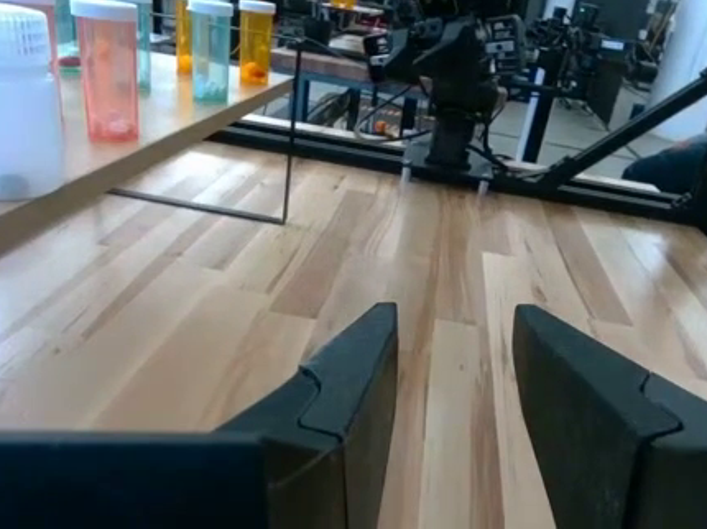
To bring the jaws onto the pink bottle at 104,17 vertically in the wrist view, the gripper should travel 6.7cm up.
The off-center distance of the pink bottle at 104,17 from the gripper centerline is 14.6cm to the left.
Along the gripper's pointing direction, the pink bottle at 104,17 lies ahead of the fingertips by 15.0cm.
